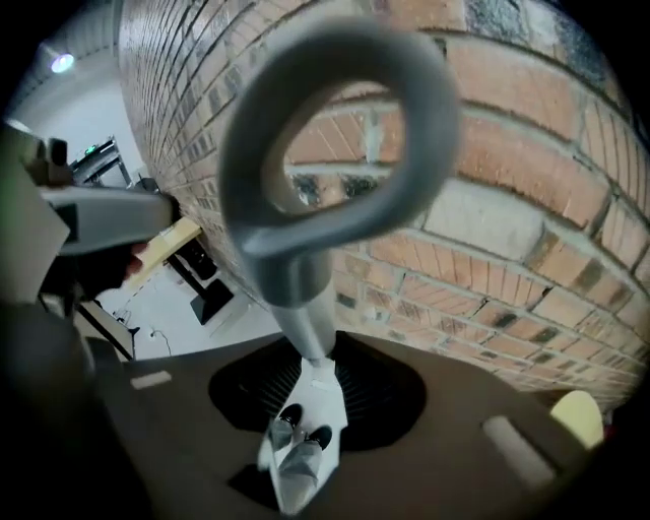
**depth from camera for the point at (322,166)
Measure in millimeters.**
Maybe 166 millimeters.

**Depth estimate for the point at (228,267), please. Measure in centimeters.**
The depth is 103.4 centimeters.

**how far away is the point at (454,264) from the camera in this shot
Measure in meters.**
I'd estimate 0.147 meters.

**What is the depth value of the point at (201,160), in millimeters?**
The depth is 314 millimeters.

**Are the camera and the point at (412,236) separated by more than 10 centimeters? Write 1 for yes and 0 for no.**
1

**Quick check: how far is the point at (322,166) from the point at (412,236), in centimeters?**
Roughly 13.3 centimeters in a straight line.

